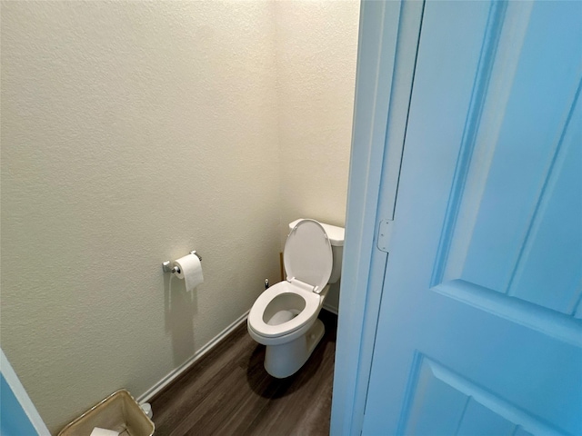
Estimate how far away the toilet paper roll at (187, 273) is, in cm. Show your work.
Opposite edges: (180, 257), (199, 284)
Real span: about 16.8 cm
Span in the image = sqrt((199 - 180)^2 + (284 - 257)^2) = 33 px
Focal length: about 250 px
Distance = focal length * real span / span in the image = 250 * 16.8 / 33 = 127.3 cm
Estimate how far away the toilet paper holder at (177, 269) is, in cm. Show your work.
Opposite edges: (163, 271), (201, 256)
Real span: about 20.6 cm
Span in the image = sqrt((201 - 163)^2 + (271 - 256)^2) = 41 px
Distance = focal length * real span / span in the image = 250 * 20.6 / 41 = 125.6 cm
